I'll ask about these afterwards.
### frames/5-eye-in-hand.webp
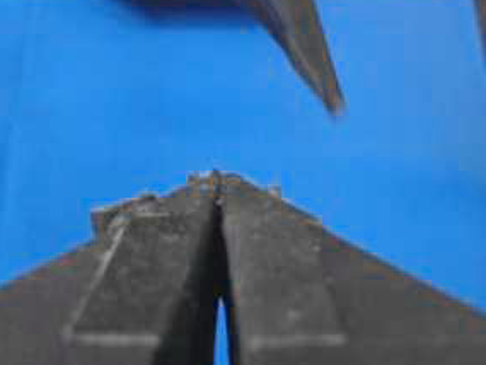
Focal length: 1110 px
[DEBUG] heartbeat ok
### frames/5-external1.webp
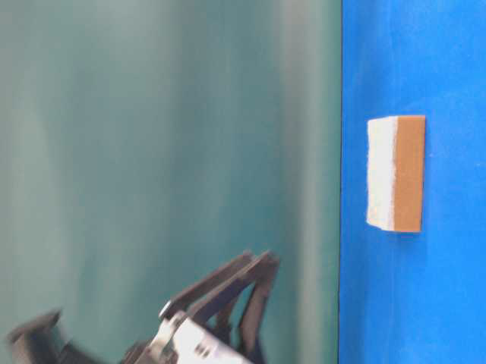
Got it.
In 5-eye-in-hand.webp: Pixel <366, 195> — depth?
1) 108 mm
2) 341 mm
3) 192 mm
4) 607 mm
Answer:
4
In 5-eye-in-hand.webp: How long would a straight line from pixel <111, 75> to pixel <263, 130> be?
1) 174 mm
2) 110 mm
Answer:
2
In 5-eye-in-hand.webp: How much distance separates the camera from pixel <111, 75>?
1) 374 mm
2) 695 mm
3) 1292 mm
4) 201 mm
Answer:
2
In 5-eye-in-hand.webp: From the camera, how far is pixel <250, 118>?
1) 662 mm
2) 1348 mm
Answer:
1
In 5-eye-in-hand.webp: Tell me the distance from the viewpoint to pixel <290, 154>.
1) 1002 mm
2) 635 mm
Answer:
2
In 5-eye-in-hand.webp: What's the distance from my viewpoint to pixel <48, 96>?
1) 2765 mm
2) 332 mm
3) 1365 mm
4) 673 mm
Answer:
4
